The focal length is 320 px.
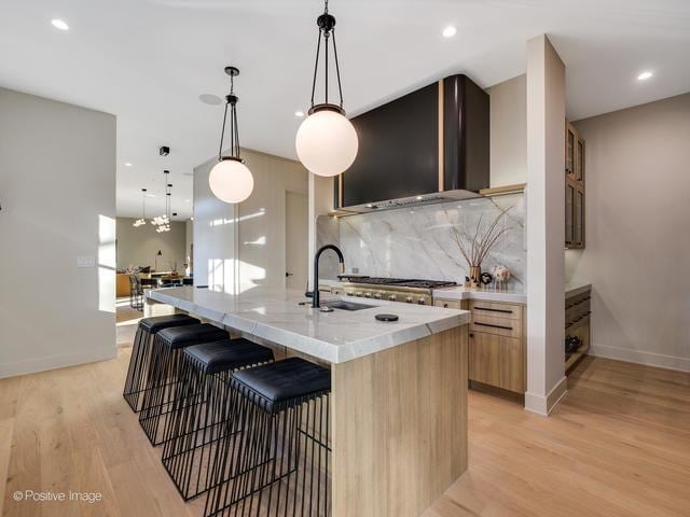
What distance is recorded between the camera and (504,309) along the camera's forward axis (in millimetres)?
2596

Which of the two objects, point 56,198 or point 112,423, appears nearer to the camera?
point 112,423

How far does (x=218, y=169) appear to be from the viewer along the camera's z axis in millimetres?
2590

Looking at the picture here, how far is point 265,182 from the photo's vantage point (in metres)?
5.17

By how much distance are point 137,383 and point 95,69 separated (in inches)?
111

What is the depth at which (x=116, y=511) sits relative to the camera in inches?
58.9

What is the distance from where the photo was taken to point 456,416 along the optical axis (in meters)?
1.67

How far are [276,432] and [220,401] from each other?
86cm

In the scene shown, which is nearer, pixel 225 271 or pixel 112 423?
pixel 112 423

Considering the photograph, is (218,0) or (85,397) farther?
(85,397)

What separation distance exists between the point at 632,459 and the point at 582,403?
749 mm

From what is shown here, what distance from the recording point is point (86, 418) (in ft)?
7.75

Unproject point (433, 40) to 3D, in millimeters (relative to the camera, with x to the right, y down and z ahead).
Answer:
(687, -1687, 2492)

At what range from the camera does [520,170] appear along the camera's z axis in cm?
298

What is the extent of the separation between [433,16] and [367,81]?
95 cm

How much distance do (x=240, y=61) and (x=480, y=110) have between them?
7.25 feet

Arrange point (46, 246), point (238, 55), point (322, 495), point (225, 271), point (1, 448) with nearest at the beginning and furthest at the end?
point (322, 495), point (1, 448), point (238, 55), point (46, 246), point (225, 271)

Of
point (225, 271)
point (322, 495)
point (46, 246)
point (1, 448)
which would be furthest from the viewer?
point (225, 271)

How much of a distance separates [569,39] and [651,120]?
1.84m

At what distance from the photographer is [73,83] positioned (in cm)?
310

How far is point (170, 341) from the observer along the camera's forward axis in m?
2.11

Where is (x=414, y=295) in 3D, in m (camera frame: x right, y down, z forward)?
(0.64, 0.34, 2.99)

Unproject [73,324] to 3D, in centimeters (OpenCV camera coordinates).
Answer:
(-298, 73, 354)
